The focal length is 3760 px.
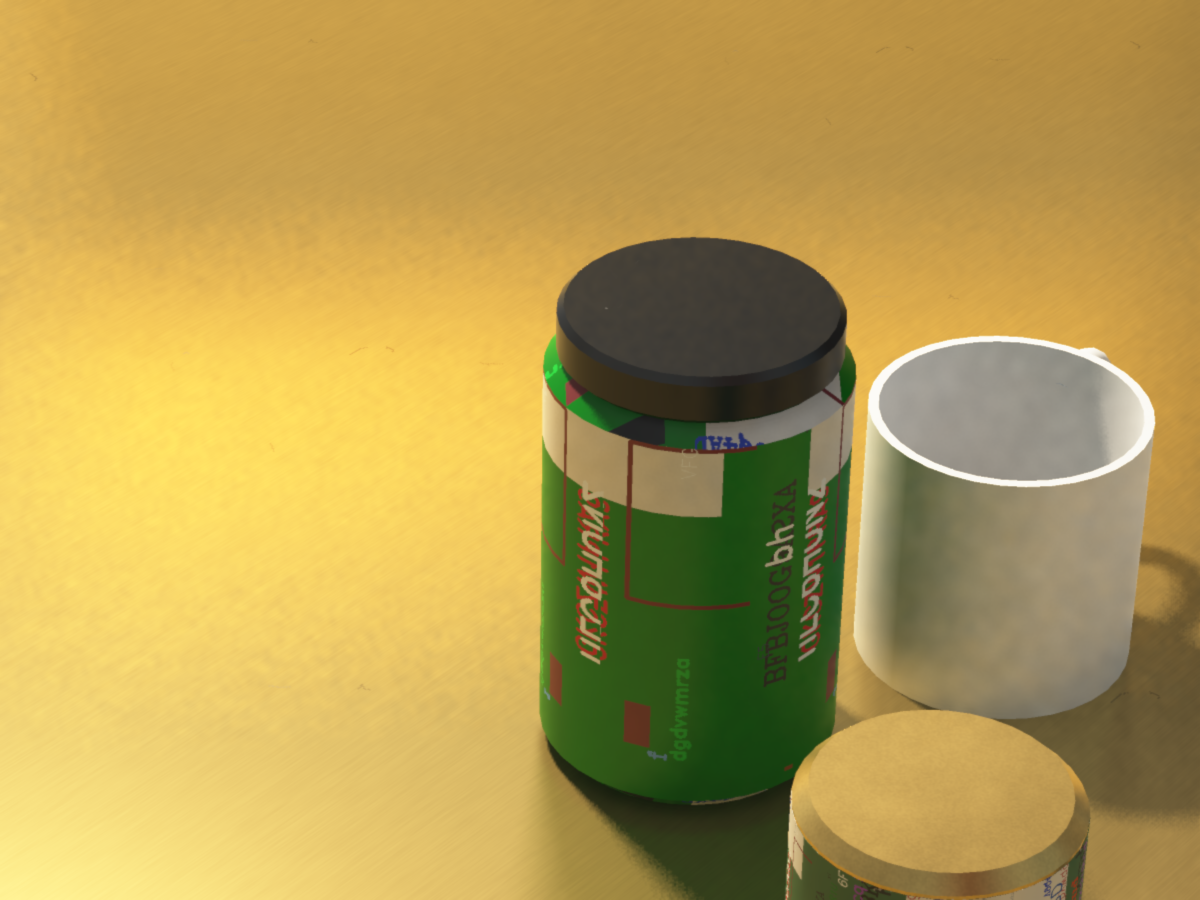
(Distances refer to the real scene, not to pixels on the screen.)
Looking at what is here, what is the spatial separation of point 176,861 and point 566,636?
0.423 feet

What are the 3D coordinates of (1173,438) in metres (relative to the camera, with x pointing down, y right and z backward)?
(-0.004, 0.195, -1.276)

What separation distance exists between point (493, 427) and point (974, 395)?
0.184 metres

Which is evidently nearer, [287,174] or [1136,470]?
[1136,470]

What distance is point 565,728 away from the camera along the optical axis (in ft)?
3.616

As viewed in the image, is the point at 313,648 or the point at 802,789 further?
the point at 313,648

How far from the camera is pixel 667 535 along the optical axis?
1.044 m

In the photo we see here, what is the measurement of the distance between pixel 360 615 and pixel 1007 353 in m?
0.218

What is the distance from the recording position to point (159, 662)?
115.6 cm

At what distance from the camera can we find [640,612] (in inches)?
41.75

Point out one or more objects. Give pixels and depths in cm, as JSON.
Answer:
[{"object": "mug", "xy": [995, 551], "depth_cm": 110.7}]

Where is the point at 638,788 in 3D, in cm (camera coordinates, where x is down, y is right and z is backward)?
(9.9, 1.1, -109.3)

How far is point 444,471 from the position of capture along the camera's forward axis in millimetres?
1251

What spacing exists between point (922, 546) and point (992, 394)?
0.078 metres

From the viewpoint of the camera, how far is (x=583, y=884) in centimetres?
106.9

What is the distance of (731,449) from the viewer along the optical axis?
1.028 m

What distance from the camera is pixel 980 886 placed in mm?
901

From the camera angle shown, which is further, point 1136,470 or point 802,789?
point 1136,470
